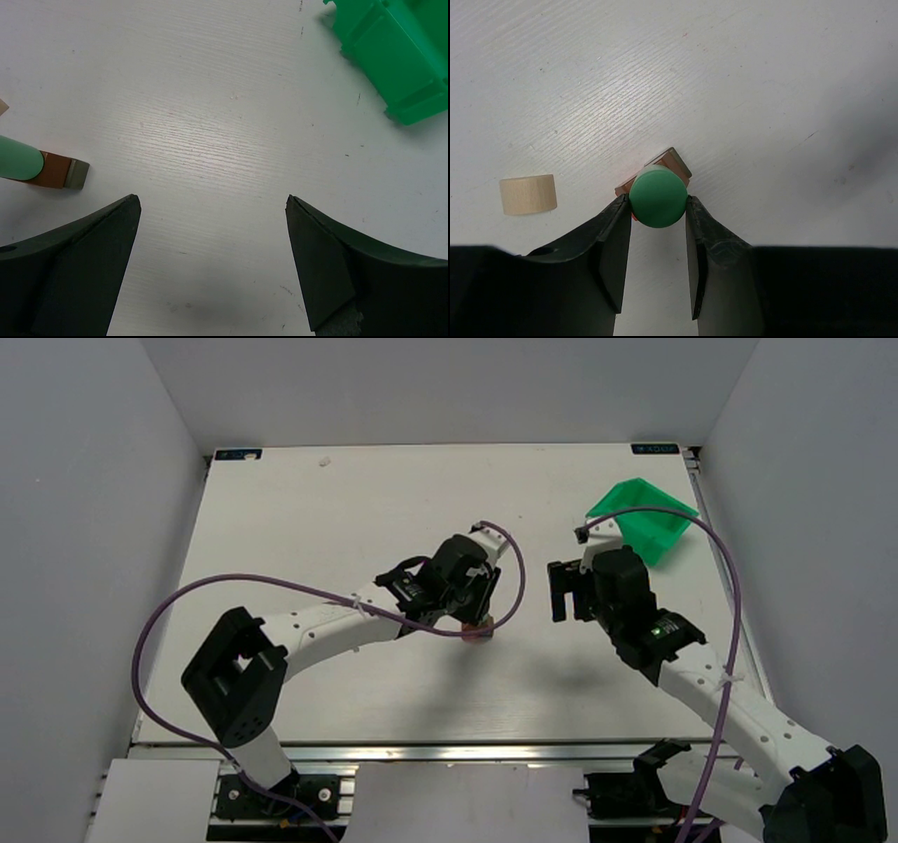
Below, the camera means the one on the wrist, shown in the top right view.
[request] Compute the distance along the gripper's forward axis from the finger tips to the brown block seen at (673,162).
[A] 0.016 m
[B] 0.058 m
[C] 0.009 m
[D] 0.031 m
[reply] B
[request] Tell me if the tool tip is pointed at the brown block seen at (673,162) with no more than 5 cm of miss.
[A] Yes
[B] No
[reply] A
